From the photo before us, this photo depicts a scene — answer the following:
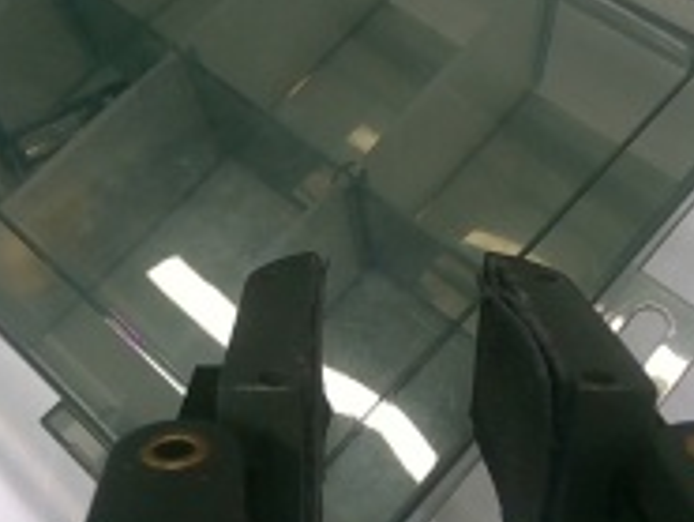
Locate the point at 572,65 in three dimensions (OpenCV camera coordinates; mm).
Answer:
(52, -45, 191)

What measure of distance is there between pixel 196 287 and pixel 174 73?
0.05 metres

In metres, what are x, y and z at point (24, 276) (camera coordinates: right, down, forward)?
(-0.069, 0.003, 0.173)

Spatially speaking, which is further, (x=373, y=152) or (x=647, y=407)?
(x=373, y=152)

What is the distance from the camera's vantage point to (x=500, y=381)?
97 mm

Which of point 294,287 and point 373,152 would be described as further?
point 373,152

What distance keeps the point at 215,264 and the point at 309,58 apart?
0.06m

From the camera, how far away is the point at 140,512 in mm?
64

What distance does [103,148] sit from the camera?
0.17 m

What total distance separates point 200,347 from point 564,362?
0.12 meters

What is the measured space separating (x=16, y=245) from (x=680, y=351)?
0.425 feet

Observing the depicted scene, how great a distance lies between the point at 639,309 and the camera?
0.480 ft

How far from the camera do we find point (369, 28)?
21.9 cm

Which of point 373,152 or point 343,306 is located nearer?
point 373,152

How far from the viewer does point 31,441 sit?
181 mm

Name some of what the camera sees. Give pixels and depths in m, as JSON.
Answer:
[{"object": "box", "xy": [181, 137], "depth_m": 0.187}]

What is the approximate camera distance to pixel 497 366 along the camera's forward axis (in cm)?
9.8

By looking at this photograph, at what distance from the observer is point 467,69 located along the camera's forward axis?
167 millimetres
